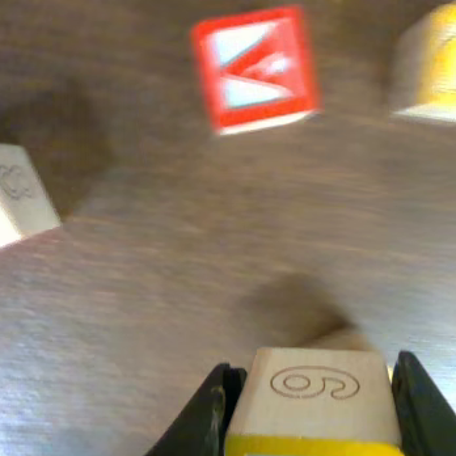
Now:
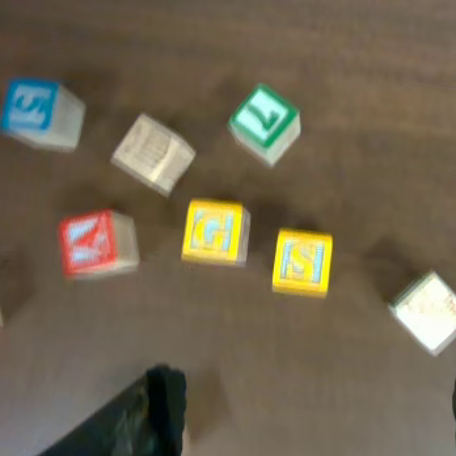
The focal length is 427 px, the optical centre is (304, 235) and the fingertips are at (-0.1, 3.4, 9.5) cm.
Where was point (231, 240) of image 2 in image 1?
out of view
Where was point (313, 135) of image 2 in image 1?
out of view
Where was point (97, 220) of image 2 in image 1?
[275, 27]
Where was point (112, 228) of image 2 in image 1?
[307, 46]
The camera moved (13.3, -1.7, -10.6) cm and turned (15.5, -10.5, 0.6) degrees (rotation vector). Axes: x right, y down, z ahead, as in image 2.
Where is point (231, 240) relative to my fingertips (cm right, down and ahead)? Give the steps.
Match in image 1: out of view, so can't triangulate
Estimated depth ≈ 23.9 cm
Right of the camera = (x − centre x) × depth / focal length = (231 − 304) × 23.9 / 427 = -4.1 cm
Down from the camera = (y − centre y) × depth / focal length = (240 − 235) × 23.9 / 427 = 0.3 cm
Offset = (right, down, depth) − fingertips = (-4.1, 0.3, 23.9) − (-0.1, 3.4, 9.5) = (-4.0, -3.1, 14.4) cm
Between the fingers? no
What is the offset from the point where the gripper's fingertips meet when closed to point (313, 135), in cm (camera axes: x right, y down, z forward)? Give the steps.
Match in image 1: out of view, so can't triangulate
Estimated depth ≈ 27.9 cm
Right of the camera = (x − centre x) × depth / focal length = (313 − 304) × 27.9 / 427 = 0.6 cm
Down from the camera = (y − centre y) × depth / focal length = (135 − 235) × 27.9 / 427 = -6.5 cm
Offset = (right, down, depth) − fingertips = (0.6, -6.5, 27.9) − (-0.1, 3.4, 9.5) = (0.7, -9.9, 18.4) cm
Between the fingers? no
